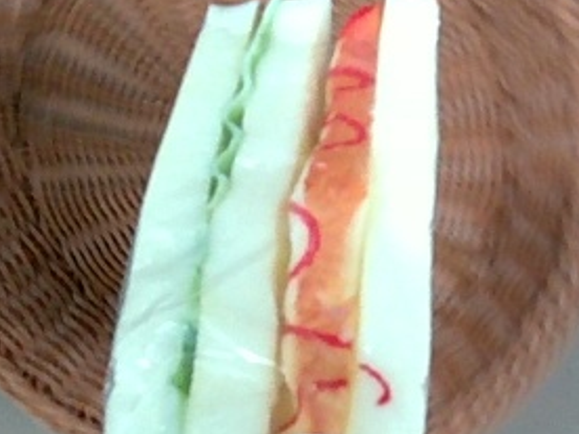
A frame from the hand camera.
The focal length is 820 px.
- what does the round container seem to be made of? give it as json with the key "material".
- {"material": "woven wicker or a wicker-like material"}
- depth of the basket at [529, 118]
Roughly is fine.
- 13 inches
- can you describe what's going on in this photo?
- a wrapped sandwich, or a pair of them packed side by side, sits in a round brown woven basket. there's white bread with a green leafy filling on the left and an orange filling with thin red squiggles on the right. a bit of plain grey surface shows at the bottom corners.
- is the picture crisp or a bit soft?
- a bit soft and blurry
